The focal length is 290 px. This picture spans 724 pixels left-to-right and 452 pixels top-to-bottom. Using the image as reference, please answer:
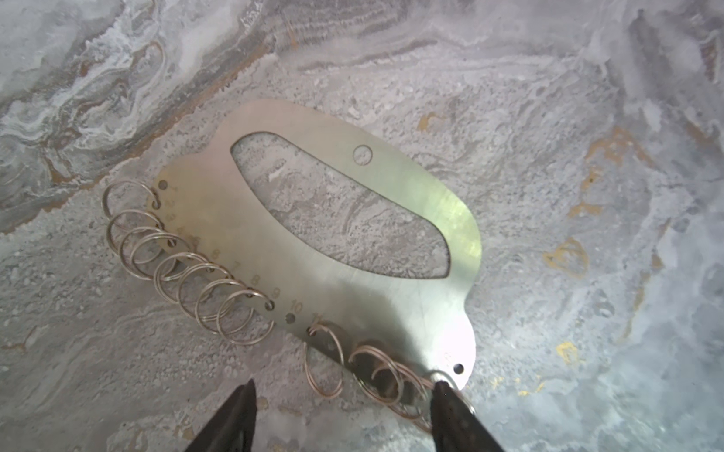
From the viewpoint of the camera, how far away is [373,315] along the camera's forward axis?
120 millimetres

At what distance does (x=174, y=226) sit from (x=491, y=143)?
0.140 metres

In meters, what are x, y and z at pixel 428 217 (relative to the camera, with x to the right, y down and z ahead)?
(0.026, -0.003, 0.122)

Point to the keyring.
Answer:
(342,354)

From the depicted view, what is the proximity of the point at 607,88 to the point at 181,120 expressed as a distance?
0.179m

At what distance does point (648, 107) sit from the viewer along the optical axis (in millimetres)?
122

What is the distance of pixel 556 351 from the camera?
0.389 feet

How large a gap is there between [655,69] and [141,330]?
235mm

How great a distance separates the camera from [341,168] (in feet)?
0.408

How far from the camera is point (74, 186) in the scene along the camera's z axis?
0.425 ft

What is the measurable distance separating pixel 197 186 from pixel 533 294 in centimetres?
14.6

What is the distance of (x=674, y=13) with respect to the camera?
124 mm

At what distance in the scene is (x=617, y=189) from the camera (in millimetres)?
121

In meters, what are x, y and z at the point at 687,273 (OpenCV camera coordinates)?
(0.122, 0.017, 0.118)

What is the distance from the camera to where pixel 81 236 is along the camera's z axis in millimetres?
128
